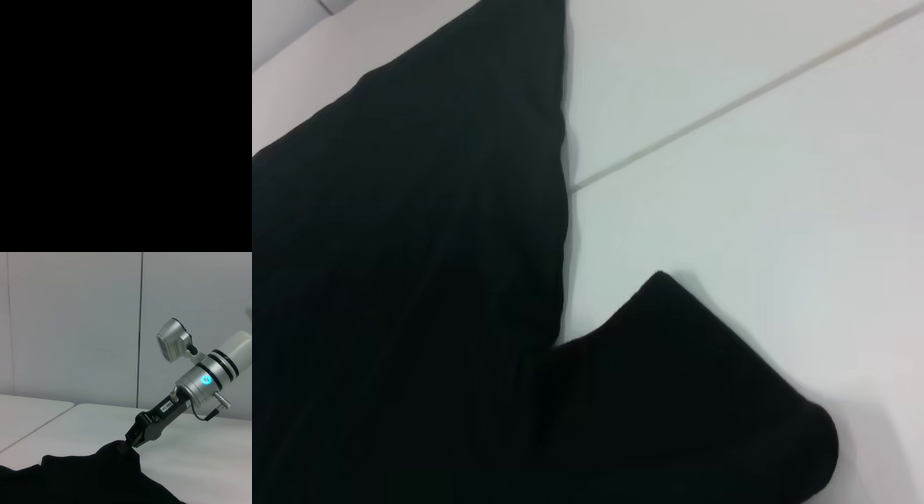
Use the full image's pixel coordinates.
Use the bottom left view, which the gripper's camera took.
Input: Which has the larger depth value, point (231, 292) or point (1, 468)?
Output: Point (231, 292) is further away.
Input: For this image, determine the depth of point (91, 421). [mm]
Output: It's about 722 mm away.
Input: How far is the pale wall at (75, 321) from me, looking through this camera in mm?
Output: 850 mm.
